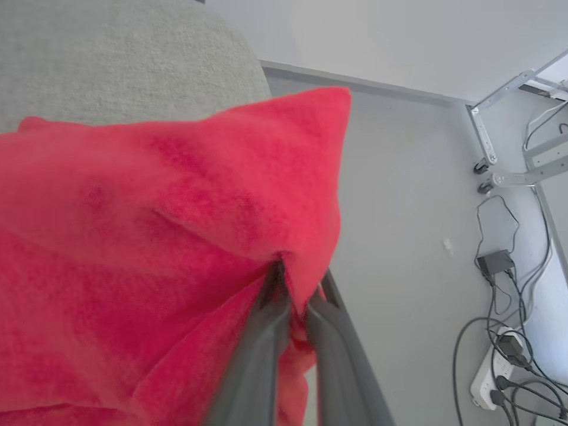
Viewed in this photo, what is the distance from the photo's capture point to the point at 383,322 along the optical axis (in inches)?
19.06

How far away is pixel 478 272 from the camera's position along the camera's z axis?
0.563 meters

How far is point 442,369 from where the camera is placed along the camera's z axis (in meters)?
0.475

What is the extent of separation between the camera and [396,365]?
1.524ft

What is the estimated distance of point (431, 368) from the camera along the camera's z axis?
0.472m

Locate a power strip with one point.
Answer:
(500, 367)

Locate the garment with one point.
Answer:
[91,236]
